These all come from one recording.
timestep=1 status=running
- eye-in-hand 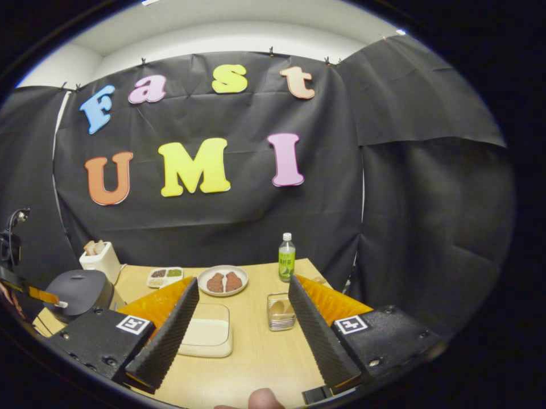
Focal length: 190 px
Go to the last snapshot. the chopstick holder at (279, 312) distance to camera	0.393 m
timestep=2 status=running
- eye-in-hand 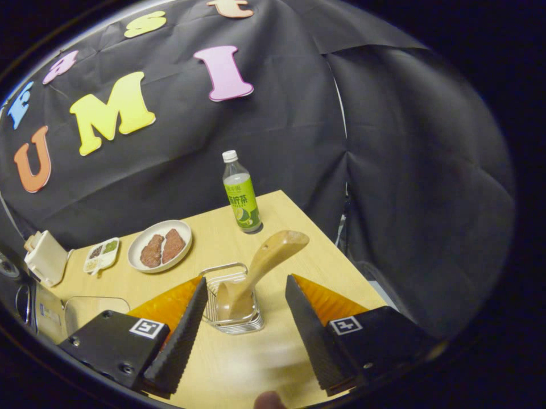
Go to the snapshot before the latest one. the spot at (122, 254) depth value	0.692 m
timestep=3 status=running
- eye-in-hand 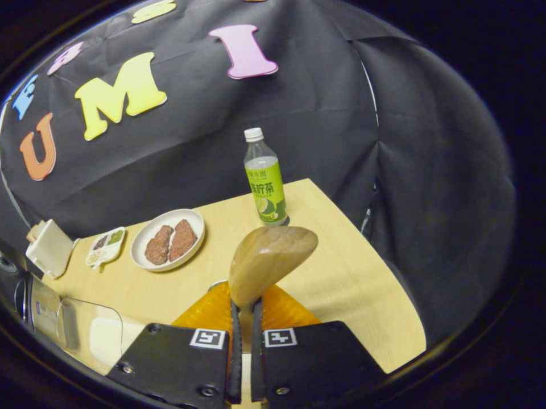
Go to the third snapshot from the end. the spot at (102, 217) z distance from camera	0.629 m
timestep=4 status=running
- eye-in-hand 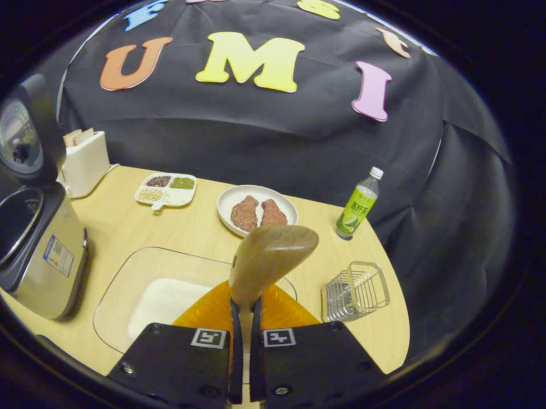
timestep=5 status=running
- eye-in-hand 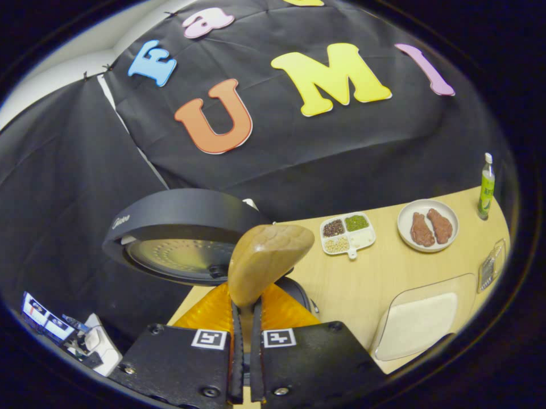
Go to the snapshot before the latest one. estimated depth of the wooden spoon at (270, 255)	0.078 m
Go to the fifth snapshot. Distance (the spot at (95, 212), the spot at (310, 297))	1.121 m
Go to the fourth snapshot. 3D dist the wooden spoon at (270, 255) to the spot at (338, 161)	0.693 m
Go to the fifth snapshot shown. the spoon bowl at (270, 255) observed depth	0.079 m
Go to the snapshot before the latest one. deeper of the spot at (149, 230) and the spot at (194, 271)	The spot at (149, 230)
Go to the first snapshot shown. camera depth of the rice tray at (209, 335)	0.328 m
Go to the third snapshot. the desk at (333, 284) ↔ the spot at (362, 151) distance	0.635 m
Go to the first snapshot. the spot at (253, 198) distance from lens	0.911 m
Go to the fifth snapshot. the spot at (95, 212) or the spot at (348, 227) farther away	The spot at (95, 212)
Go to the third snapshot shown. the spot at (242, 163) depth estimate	0.610 m
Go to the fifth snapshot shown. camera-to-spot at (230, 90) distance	0.528 m
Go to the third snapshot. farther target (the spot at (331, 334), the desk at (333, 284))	The desk at (333, 284)
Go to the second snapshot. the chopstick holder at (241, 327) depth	0.188 m
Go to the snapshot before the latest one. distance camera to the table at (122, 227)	0.293 m
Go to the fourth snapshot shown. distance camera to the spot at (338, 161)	0.680 m
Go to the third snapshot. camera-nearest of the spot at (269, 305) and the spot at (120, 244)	The spot at (269, 305)
